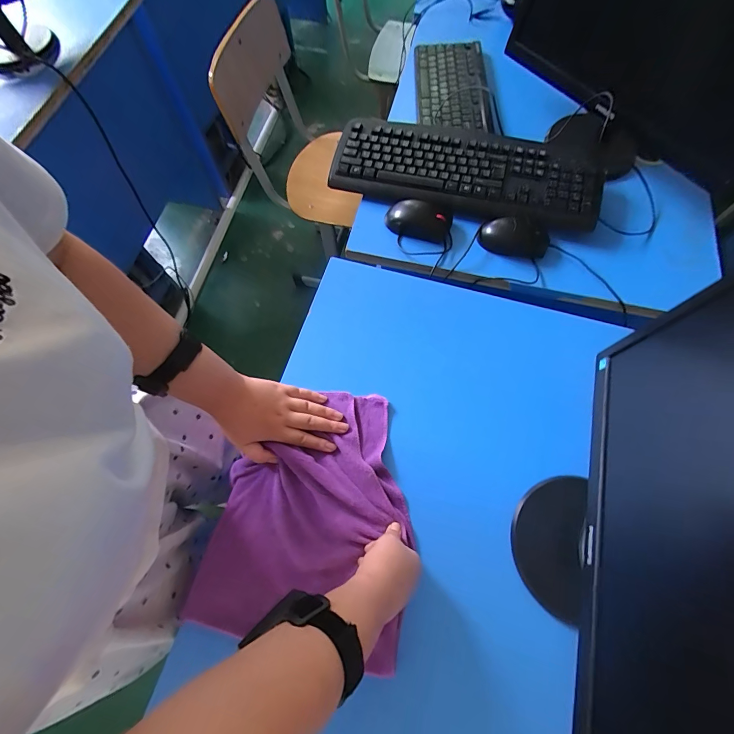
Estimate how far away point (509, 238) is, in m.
0.573
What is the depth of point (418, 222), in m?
0.587
